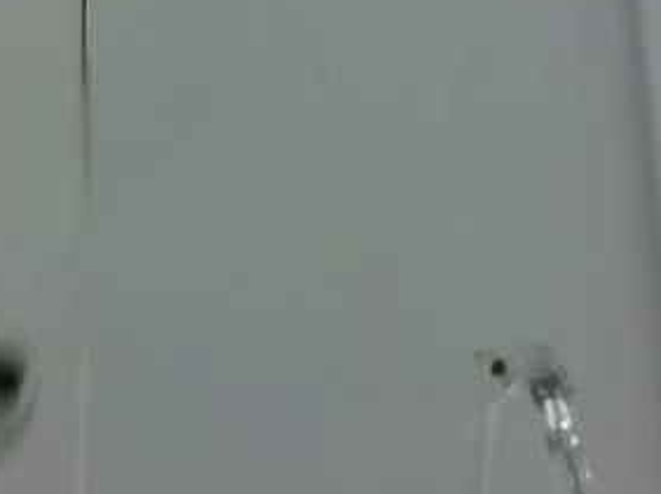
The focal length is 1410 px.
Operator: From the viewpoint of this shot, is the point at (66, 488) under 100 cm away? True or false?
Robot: true
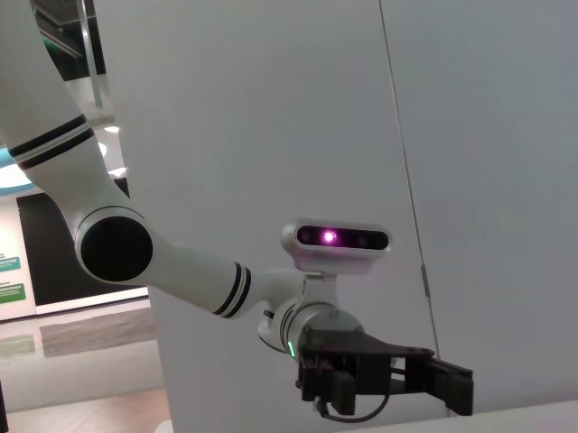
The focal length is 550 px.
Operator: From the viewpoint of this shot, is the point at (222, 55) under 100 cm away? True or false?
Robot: true
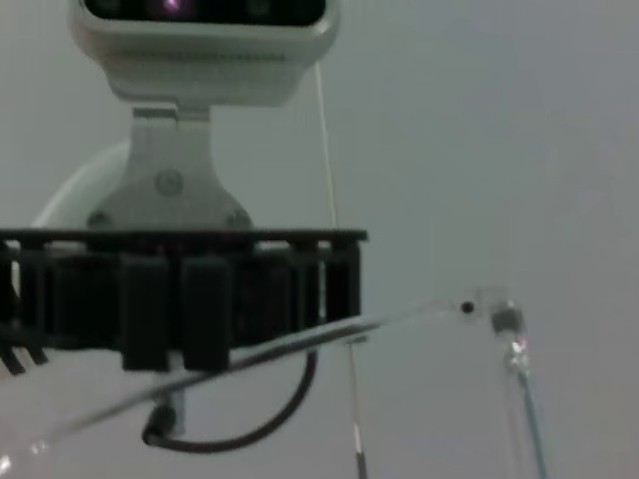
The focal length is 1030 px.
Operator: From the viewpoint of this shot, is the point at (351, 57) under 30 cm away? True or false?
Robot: false
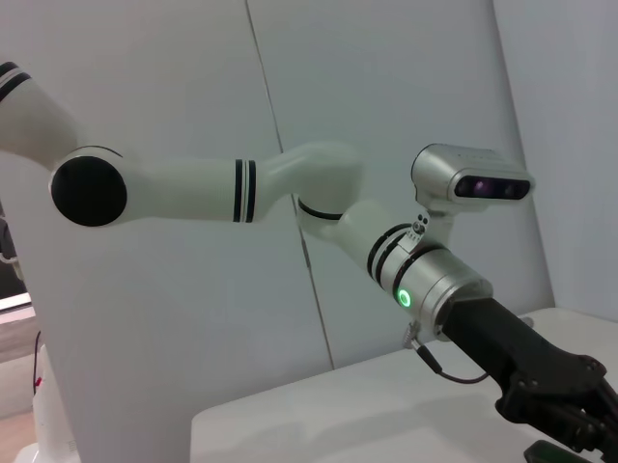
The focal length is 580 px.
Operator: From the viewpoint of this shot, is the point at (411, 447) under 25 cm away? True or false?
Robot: false
